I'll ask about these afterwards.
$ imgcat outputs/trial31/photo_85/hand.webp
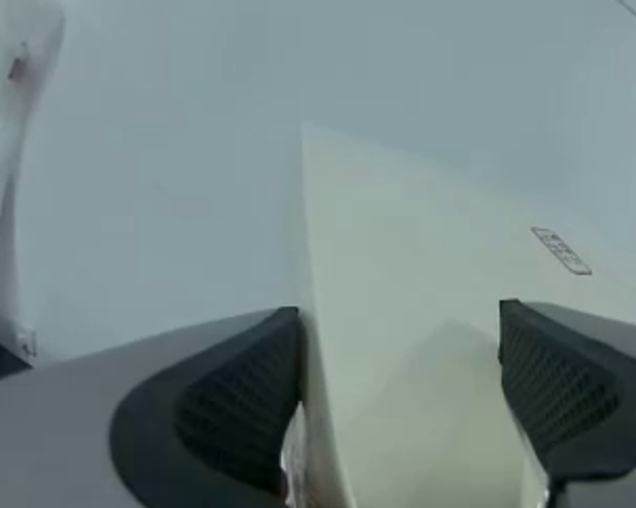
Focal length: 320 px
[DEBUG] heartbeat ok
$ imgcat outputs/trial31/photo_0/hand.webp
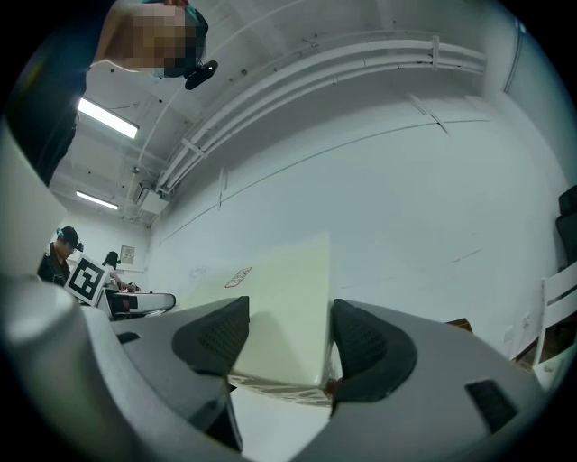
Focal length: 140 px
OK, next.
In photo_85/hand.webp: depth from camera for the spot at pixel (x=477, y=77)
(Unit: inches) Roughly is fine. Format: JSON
{"value_in": 27}
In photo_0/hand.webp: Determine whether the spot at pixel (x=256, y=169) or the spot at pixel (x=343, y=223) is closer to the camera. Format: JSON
{"value": "spot at pixel (x=343, y=223)"}
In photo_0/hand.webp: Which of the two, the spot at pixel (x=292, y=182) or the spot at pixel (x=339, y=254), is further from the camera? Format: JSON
{"value": "spot at pixel (x=292, y=182)"}
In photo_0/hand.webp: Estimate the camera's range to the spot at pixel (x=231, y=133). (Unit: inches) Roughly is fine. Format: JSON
{"value_in": 52}
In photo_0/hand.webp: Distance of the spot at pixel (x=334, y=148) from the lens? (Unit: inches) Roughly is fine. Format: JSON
{"value_in": 41}
